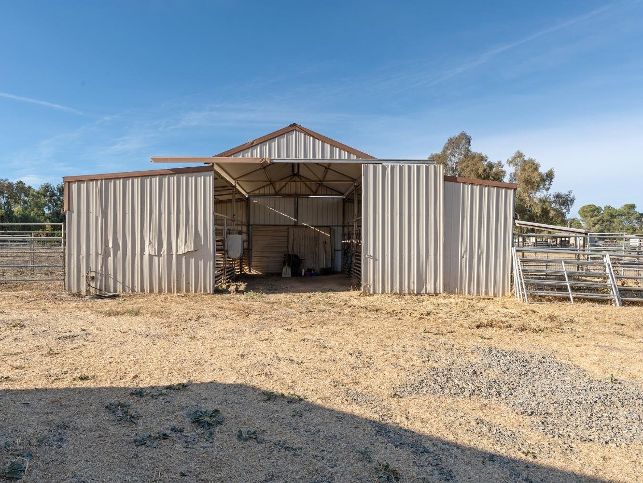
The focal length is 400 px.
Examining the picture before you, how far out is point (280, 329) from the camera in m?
7.08

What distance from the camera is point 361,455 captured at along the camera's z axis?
3.09m

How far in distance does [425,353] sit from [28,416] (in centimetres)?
466

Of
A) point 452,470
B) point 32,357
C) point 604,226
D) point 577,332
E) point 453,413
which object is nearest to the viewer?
point 452,470

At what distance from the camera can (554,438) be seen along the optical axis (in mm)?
3419

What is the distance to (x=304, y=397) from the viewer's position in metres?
4.15

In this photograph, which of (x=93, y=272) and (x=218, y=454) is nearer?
(x=218, y=454)

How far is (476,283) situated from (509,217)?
6.69 feet

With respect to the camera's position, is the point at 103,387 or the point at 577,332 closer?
the point at 103,387

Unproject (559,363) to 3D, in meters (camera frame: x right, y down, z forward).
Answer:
(3.10, 1.59, 5.29)

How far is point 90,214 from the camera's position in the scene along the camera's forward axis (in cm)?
1046

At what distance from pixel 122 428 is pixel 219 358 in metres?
2.01

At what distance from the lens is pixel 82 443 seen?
3.15 meters

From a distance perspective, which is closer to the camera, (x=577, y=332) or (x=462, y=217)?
(x=577, y=332)

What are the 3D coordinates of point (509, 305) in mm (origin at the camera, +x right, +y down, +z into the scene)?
(4492, 1538, 9698)

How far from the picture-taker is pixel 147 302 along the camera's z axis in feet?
31.3

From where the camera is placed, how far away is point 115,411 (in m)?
3.70

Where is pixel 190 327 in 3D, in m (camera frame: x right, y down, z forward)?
(-2.38, 1.55, 7.19)

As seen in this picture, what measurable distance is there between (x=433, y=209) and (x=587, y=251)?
4155 mm

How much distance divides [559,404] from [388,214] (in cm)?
752

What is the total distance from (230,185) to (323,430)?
12.3m

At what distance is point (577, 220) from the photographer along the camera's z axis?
6630 cm

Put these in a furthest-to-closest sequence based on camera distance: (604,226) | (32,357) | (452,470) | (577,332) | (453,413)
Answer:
(604,226)
(577,332)
(32,357)
(453,413)
(452,470)
